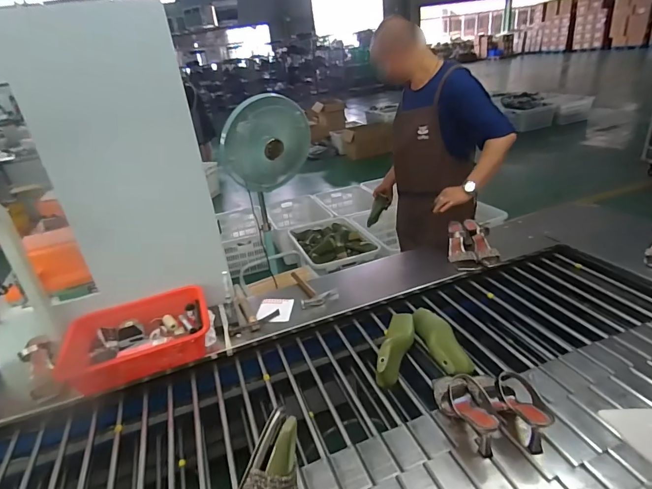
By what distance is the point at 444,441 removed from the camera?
2.838 feet

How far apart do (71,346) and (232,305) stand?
50.2 centimetres

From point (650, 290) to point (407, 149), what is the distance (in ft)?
3.34

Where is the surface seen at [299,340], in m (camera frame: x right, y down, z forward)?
(-0.084, 0.301, 1.208)

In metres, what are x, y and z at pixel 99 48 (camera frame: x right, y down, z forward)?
(-0.606, -0.521, 1.000)

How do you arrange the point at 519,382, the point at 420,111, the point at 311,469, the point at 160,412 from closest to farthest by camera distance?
the point at 311,469, the point at 519,382, the point at 160,412, the point at 420,111

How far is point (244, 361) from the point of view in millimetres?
1153

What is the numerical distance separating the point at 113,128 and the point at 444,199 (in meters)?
1.21

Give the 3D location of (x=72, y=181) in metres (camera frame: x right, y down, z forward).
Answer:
(-0.774, -0.191, 1.139)

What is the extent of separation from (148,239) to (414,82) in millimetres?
1359

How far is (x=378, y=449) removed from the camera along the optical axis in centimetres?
85.4

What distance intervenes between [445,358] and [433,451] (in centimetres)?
24.6

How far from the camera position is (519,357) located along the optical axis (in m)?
1.08

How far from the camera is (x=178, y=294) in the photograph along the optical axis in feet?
4.20

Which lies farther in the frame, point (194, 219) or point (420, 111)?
point (420, 111)

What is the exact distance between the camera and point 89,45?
999 millimetres

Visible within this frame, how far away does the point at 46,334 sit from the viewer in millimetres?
1175

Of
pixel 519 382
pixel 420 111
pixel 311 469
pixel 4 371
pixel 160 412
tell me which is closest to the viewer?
pixel 311 469

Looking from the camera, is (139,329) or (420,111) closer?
(139,329)

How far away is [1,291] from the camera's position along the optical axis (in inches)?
52.48

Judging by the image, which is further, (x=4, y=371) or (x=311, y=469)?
(x=4, y=371)

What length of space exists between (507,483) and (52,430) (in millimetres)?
1108

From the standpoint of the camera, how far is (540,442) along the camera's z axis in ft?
2.69
